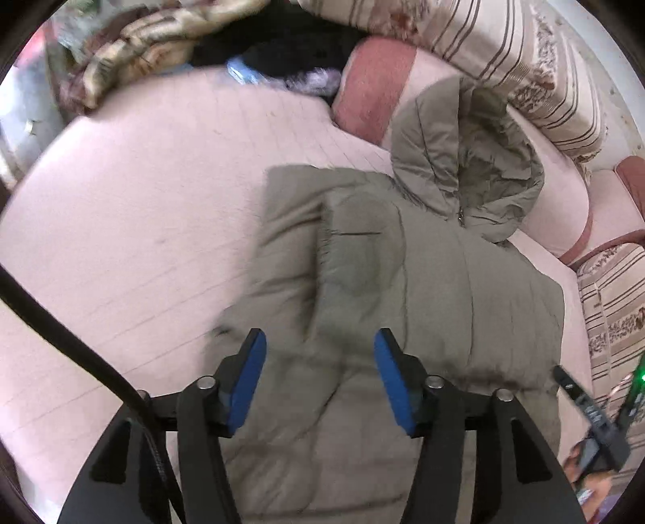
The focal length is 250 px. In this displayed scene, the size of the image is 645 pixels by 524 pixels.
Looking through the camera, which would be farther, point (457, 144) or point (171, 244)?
point (457, 144)

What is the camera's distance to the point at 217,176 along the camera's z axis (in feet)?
0.889

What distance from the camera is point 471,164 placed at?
32.3 cm

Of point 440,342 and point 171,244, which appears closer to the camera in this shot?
point 440,342

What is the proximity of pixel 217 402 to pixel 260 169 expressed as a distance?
0.945 ft

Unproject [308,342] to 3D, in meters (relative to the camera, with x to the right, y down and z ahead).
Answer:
(-0.009, 0.053, 0.173)

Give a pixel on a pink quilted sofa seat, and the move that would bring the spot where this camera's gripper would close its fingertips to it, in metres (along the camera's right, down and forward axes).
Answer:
[133, 209], offset (-0.218, -0.104, 0.090)

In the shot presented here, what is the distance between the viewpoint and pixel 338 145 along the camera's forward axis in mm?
373

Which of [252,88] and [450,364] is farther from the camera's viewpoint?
[252,88]

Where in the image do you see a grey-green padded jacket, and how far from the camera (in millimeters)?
(403, 282), 192 millimeters

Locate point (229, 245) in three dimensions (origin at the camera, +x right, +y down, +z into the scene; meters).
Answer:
(-0.093, -0.024, 0.238)

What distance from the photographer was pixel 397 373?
0.268 ft

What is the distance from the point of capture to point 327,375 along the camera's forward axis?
7.01 inches

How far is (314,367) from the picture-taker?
177 mm

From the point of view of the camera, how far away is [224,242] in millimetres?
238

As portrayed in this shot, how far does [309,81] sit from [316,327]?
0.460 m

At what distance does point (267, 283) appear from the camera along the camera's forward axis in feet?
0.592

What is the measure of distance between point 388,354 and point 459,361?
0.139 metres

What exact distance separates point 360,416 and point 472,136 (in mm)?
407
